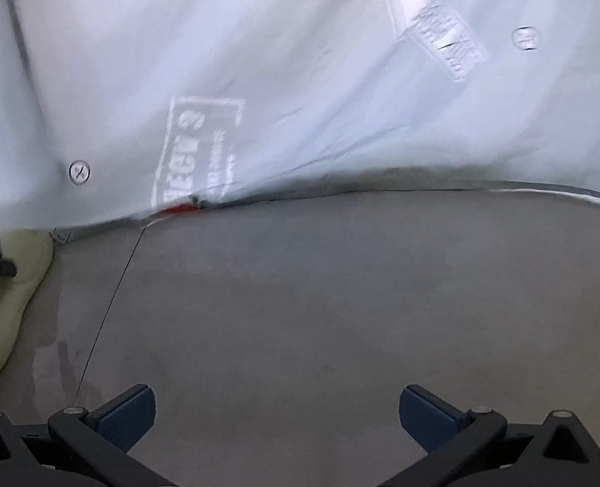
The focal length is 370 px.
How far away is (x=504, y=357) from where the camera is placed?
219 mm

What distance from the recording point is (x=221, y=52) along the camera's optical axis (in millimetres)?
318

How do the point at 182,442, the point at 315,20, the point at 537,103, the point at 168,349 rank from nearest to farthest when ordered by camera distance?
the point at 182,442 → the point at 168,349 → the point at 315,20 → the point at 537,103

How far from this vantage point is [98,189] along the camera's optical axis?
15.07 inches

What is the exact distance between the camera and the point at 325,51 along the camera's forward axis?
321 millimetres

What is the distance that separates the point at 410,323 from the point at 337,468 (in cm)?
12.0

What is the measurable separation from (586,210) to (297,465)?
460 mm

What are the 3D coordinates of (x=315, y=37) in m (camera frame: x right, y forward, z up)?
(0.017, 0.314, 0.196)

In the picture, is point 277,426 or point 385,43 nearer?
point 277,426

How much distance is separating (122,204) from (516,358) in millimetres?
416

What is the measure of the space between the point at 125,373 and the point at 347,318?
167 millimetres

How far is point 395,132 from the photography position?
1.251 feet

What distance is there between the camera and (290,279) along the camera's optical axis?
0.306 meters

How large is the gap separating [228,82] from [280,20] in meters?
0.080

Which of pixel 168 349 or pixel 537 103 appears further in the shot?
pixel 537 103

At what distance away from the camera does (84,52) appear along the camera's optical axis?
0.974 ft

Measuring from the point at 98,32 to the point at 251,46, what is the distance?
0.511 feet

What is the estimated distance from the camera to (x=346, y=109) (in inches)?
14.03

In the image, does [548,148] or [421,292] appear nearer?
[421,292]

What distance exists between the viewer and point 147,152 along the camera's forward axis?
36.5 centimetres

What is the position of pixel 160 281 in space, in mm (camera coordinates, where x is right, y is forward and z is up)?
(-127, 322, -32)

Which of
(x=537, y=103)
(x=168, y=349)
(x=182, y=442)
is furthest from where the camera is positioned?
(x=537, y=103)

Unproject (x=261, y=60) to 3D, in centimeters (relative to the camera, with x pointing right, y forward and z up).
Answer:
(-3.3, 32.5, 17.7)
